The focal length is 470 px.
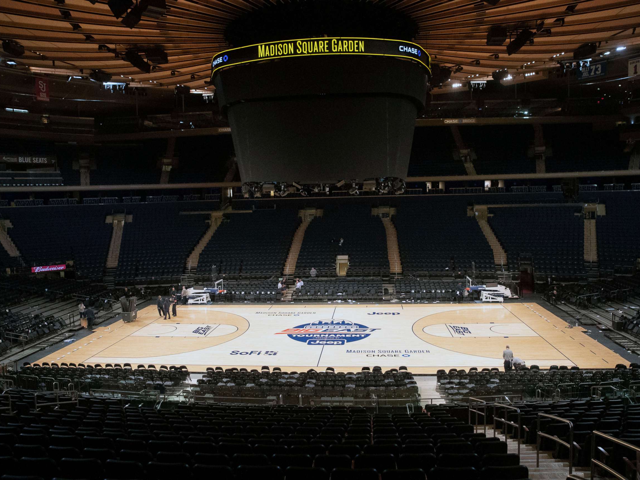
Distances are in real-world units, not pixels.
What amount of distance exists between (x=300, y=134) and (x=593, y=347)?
1583 centimetres

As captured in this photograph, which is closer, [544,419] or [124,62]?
[544,419]

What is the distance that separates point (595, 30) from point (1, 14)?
14266 mm

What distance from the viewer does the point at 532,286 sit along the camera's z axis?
104ft

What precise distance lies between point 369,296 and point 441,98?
62.1ft

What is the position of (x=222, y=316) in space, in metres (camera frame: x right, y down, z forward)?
(-5.52, 4.34, 26.74)

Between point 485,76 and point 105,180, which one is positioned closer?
point 485,76

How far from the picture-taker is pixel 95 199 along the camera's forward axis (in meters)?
40.8

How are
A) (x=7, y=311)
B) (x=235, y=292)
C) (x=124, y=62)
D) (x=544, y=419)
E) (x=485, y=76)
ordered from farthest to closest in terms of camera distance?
(x=235, y=292), (x=7, y=311), (x=485, y=76), (x=124, y=62), (x=544, y=419)

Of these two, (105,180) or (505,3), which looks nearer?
(505,3)

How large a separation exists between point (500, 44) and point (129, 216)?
3488 centimetres

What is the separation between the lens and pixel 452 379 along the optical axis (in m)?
14.9

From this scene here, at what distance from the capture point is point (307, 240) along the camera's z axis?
3710 centimetres

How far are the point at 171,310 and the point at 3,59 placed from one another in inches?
616

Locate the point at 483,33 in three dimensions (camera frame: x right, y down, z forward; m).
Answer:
(4.03, -5.09, 11.60)

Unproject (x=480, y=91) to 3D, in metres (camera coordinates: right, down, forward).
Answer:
(12.95, -12.02, 38.07)

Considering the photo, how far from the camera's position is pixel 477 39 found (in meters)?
12.0

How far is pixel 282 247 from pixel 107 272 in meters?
12.8

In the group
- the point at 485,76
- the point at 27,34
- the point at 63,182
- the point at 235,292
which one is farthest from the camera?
the point at 63,182

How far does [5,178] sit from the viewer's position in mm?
37576

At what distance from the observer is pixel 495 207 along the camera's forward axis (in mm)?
38724

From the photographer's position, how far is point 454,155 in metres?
41.4

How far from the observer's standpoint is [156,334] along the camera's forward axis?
2308 centimetres
